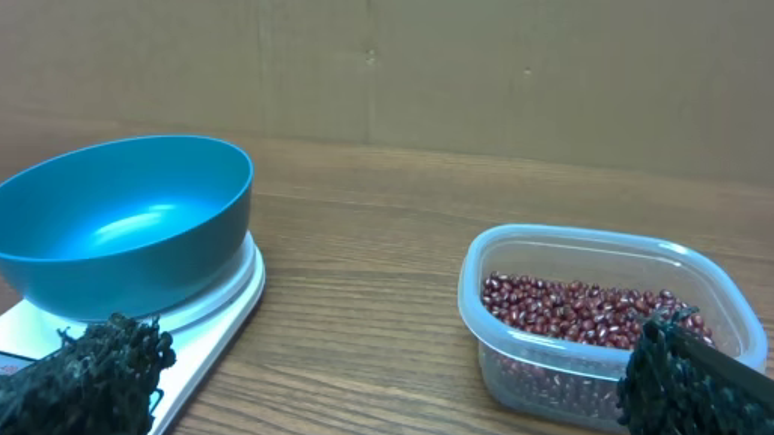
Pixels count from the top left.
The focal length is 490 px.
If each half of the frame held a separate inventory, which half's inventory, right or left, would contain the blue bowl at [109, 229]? Left
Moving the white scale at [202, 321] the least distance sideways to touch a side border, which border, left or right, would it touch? Left
